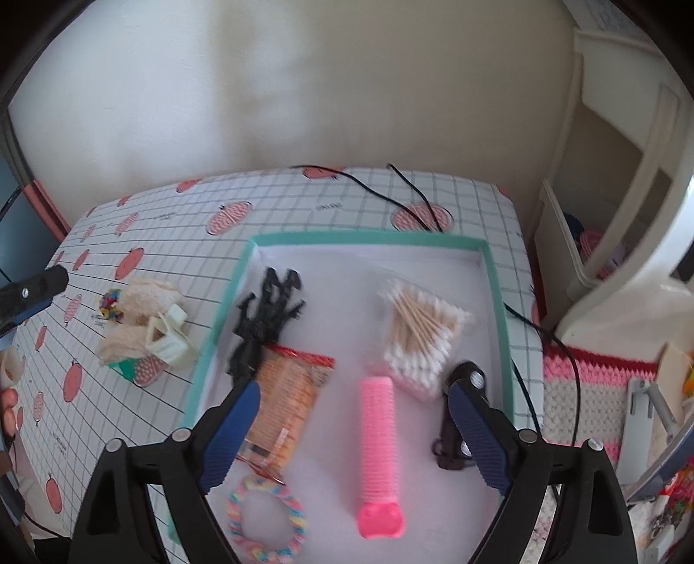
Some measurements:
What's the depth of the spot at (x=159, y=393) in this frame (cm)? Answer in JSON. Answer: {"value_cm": 21}
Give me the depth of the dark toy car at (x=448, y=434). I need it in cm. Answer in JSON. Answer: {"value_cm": 15}
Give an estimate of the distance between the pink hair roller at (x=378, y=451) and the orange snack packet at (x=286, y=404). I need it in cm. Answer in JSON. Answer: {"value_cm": 7}
